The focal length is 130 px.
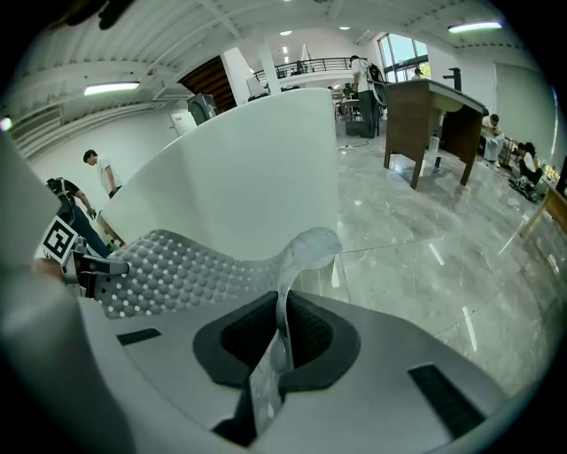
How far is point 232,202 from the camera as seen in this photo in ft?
1.132

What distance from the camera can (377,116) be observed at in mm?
1897

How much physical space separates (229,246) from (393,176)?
1.321 m

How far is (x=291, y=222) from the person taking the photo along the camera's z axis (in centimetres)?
38.2

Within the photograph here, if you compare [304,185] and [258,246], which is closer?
[304,185]

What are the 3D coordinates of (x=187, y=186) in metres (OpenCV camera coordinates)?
(-0.256, -0.101, 0.314)

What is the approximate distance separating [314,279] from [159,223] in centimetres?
65.9

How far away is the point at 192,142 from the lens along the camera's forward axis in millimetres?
236

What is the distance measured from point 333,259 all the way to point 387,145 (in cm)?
117.7

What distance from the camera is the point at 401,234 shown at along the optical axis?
52.0cm

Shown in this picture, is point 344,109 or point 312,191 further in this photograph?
point 344,109

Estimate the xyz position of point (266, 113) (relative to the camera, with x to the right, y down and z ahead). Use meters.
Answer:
(-0.028, -0.200, 0.203)

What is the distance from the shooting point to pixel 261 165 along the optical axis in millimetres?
273

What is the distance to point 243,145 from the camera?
24.5cm

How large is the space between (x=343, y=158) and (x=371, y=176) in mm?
603

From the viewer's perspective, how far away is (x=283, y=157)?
0.852 ft

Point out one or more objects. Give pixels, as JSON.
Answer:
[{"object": "brown table", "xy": [434, 116]}, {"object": "person", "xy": [102, 169]}]

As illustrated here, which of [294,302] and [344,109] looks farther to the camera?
[344,109]
